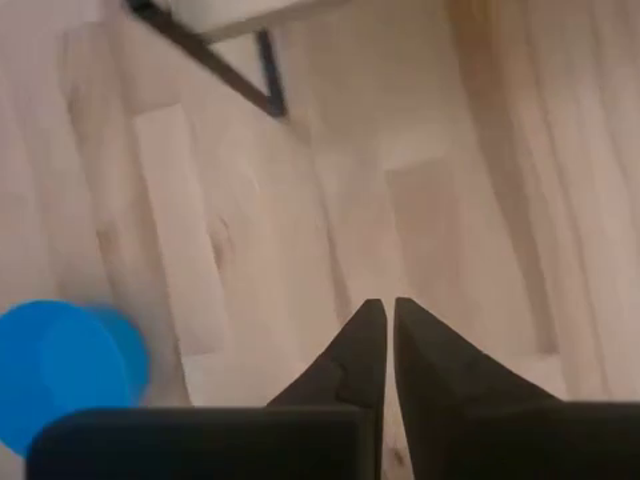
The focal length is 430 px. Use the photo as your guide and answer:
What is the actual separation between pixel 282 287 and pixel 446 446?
26.5 centimetres

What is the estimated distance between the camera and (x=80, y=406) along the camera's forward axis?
1.189 ft

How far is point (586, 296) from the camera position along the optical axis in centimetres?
28.3

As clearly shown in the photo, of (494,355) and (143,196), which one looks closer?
(494,355)

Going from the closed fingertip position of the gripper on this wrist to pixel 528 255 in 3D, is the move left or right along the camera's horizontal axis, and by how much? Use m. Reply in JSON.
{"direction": "right", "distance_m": 0.127}

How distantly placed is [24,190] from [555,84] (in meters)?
0.411

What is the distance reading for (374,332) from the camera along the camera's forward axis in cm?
8.3

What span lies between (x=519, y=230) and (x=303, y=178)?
157 mm

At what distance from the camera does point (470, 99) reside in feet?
0.962

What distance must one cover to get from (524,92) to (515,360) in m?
0.186

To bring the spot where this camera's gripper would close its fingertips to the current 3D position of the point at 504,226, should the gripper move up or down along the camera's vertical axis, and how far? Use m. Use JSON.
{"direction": "up", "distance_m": 0.029}

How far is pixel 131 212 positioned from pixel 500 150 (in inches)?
11.00

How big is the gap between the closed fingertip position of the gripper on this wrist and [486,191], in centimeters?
21.5

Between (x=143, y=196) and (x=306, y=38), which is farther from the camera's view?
(x=143, y=196)

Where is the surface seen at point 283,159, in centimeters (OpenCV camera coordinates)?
(-2.6, -5.9, 31.9)

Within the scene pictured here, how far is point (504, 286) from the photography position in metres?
0.294

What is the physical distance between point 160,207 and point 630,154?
337mm

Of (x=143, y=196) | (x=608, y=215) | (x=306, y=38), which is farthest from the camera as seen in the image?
(x=143, y=196)

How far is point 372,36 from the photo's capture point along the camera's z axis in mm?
310

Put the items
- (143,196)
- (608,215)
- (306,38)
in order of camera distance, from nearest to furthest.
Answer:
(608,215), (306,38), (143,196)

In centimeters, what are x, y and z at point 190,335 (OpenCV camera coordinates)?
(-10.0, 7.4, 34.3)

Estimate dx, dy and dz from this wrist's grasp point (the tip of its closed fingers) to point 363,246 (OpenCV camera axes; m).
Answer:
(0.014, -0.015, 0.203)

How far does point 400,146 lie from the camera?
0.302 metres

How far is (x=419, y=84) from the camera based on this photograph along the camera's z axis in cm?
30.5

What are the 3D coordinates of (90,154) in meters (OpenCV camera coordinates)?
(-0.180, -0.068, 0.351)

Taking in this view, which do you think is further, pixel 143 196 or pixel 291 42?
pixel 143 196

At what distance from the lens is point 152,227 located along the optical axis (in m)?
0.343
